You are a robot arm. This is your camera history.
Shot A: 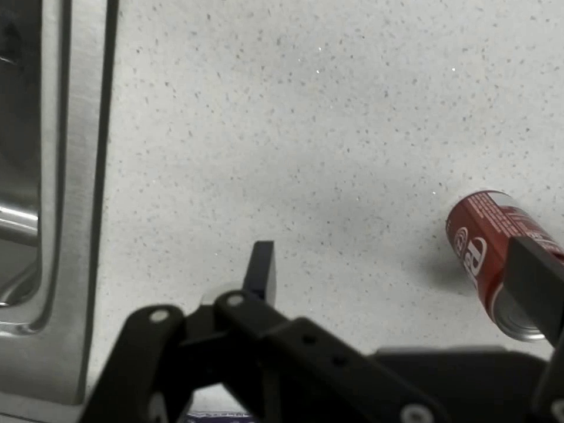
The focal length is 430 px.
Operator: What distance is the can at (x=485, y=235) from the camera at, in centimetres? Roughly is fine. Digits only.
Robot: 26
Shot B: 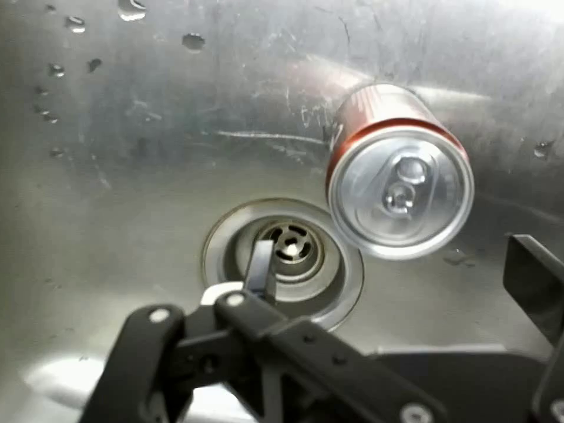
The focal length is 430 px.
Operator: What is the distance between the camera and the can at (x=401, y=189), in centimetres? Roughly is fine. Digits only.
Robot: 16
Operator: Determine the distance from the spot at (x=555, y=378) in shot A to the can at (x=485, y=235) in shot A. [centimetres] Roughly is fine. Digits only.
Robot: 21
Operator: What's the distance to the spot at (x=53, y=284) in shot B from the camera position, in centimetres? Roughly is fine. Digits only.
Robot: 32
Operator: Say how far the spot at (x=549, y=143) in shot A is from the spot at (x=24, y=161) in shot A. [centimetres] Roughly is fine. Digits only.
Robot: 51
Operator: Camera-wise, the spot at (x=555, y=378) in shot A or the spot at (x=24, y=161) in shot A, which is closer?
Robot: spot at (x=555, y=378) in shot A
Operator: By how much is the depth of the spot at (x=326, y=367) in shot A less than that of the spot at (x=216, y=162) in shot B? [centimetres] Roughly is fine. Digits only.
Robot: 19
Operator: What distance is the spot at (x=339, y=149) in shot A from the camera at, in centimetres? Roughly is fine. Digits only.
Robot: 31
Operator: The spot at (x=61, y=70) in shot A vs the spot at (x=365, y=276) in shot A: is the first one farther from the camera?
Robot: no
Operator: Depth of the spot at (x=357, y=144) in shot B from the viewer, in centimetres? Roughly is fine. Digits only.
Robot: 15
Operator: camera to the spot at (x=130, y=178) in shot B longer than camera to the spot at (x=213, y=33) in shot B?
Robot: yes
